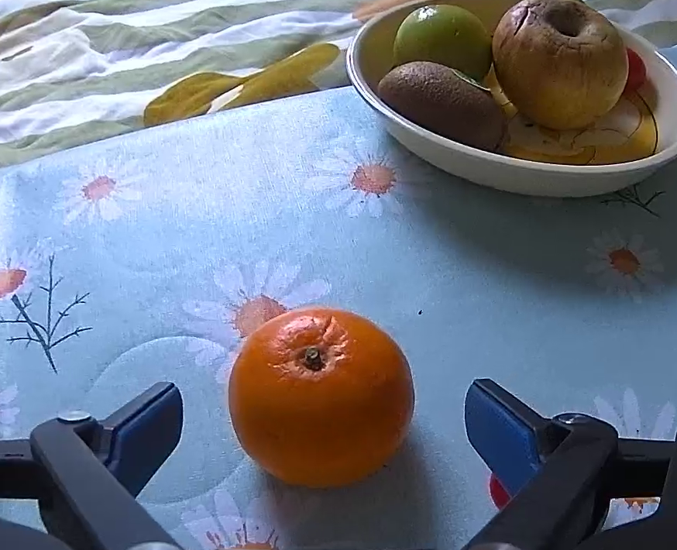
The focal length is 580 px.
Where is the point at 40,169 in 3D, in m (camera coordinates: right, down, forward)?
(-0.172, -0.061, 0.300)

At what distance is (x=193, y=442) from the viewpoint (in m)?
0.191

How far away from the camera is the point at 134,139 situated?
0.313 meters

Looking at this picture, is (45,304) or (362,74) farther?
(362,74)

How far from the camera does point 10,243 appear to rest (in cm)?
25.9

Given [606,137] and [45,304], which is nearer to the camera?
[45,304]

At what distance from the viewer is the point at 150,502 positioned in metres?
0.175

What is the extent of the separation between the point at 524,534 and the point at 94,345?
0.195 metres

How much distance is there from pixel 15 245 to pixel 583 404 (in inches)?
10.48

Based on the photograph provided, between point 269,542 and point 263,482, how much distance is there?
0.021 meters

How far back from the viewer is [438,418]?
19.3 cm

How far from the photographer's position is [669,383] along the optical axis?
0.634ft

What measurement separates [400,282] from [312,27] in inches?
25.59

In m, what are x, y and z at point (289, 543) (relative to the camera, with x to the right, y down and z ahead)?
(-0.015, 0.084, 0.166)

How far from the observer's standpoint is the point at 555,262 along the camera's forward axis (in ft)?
0.775

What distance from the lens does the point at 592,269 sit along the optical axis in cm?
23.2

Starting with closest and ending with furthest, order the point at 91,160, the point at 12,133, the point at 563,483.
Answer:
the point at 563,483
the point at 91,160
the point at 12,133

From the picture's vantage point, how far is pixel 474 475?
0.178 metres

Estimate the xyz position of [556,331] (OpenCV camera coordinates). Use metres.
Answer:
(0.085, 0.022, 0.213)

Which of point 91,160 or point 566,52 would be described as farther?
point 91,160

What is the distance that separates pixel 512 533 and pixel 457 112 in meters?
0.209

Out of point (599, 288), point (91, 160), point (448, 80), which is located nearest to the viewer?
point (599, 288)

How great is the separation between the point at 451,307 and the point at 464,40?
0.142 meters
